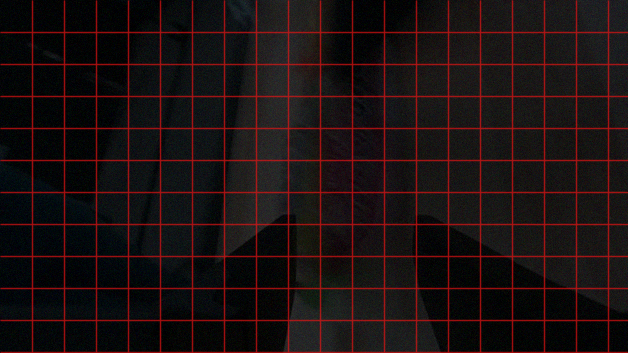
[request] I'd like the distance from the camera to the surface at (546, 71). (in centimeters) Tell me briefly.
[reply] 18.0 centimetres or so.
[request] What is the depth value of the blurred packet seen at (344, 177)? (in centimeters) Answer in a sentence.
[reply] That's 13.4 centimetres.
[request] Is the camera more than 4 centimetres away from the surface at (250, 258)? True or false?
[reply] true
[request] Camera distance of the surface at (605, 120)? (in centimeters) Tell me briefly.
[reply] Roughly 15.8 centimetres from the viewpoint.
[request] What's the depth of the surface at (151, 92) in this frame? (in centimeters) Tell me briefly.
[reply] Close to 227.4 centimetres.
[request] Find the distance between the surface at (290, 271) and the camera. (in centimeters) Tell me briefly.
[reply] 9.4 centimetres.
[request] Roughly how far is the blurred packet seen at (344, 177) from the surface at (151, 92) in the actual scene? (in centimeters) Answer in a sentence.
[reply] I'd say 241.0 centimetres.
